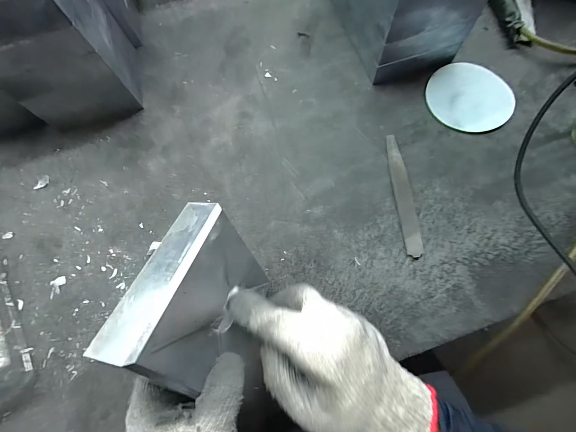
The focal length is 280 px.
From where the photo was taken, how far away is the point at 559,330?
97.8cm

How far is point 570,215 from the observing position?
329mm

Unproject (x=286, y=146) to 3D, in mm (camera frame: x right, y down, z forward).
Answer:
(-2, -98, 394)

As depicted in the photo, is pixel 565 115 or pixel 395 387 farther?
pixel 565 115

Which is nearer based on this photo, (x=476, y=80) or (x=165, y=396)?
(x=165, y=396)

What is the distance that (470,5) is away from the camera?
0.34 metres

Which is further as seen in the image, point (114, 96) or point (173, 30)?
point (173, 30)

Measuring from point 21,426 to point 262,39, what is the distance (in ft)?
1.97

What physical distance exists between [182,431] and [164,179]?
0.29 meters

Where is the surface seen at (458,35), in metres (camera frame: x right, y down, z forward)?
(0.237, -0.249, 0.385)

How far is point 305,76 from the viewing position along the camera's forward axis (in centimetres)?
43.1

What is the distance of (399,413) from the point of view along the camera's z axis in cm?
20.5

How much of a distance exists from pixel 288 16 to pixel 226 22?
4.22 inches

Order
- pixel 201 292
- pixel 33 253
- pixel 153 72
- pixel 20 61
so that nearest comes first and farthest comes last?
pixel 201 292 → pixel 20 61 → pixel 33 253 → pixel 153 72

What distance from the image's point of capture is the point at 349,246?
34.3cm

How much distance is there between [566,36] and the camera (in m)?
0.43

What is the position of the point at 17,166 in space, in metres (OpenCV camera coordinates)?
(-0.394, -0.072, 0.411)

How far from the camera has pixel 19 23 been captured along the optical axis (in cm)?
28.8

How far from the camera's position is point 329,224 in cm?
35.3

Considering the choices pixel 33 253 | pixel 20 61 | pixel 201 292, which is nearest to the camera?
pixel 201 292

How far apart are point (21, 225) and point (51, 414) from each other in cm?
24.0

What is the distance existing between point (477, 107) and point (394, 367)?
0.36 m

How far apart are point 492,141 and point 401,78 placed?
15.6cm
